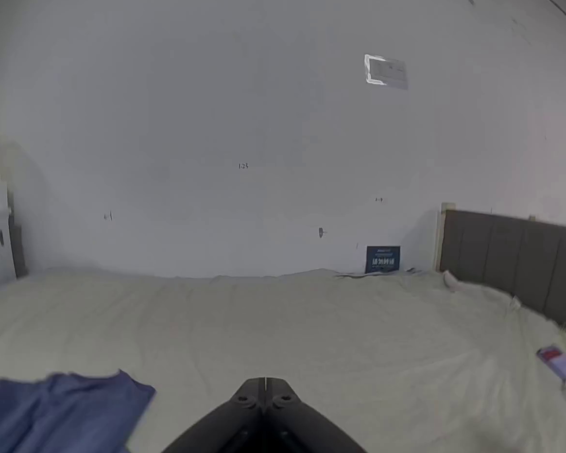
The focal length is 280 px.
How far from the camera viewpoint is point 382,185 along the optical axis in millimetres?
1209

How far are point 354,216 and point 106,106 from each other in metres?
1.27

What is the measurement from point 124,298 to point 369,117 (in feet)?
4.06

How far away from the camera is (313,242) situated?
3.951ft

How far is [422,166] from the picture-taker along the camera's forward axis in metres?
1.22

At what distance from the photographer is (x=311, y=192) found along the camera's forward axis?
1.19 m

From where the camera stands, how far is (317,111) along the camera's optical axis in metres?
1.16

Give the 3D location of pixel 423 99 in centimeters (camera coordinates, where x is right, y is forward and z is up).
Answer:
(70.2, 118.7, 64.6)

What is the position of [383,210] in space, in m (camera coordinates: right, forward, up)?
(0.459, 1.220, 0.082)

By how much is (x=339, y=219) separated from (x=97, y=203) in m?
1.12

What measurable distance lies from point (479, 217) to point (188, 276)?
48.96 inches

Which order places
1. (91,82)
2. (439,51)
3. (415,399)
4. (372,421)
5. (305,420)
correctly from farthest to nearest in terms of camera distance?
(439,51) → (91,82) → (415,399) → (372,421) → (305,420)

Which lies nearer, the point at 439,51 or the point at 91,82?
the point at 91,82

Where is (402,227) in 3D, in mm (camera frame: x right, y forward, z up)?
(566, 1236, 7)

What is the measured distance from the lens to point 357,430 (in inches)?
12.29

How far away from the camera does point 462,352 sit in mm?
478

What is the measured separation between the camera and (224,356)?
501 mm

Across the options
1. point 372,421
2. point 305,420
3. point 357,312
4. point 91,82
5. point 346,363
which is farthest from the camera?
point 91,82

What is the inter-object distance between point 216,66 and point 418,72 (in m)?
0.97

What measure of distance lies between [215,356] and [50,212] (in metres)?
1.25

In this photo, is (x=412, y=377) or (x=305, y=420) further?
(x=412, y=377)

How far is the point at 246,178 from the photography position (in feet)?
3.79
